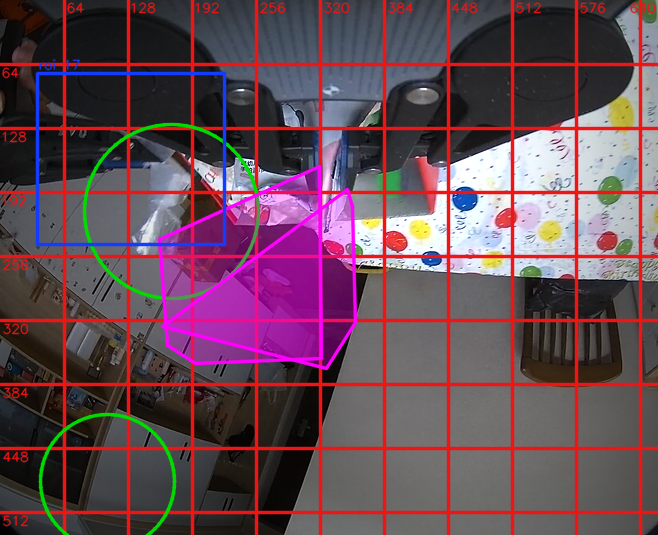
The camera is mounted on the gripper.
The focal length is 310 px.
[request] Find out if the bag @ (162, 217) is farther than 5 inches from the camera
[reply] Yes
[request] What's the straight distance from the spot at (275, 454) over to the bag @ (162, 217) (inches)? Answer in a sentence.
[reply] From the spot at (275, 454) to the bag @ (162, 217) it is 117.4 inches.
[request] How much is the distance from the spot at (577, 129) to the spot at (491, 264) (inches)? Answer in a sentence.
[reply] The spot at (577, 129) and the spot at (491, 264) sit about 11.2 inches from each other.
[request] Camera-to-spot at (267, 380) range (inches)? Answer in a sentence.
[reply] Relative to the camera, the spot at (267, 380) sits at a depth of 106.6 inches.
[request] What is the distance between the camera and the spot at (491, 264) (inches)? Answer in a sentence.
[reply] The distance from the camera to the spot at (491, 264) comes out to 19.1 inches.
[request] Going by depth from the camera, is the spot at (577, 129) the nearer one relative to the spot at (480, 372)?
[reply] Yes
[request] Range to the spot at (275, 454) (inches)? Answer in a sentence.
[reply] Looking through the camera, the spot at (275, 454) is about 97.8 inches away.
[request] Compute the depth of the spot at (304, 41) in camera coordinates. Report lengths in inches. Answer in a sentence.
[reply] Seen from the camera, the spot at (304, 41) lies at a depth of 1.7 inches.
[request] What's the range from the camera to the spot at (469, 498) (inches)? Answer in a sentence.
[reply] The distance from the camera to the spot at (469, 498) is 28.1 inches.
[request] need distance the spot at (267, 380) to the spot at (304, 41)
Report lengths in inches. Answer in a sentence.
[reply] The vector from the spot at (267, 380) to the spot at (304, 41) has a length of 117.0 inches.
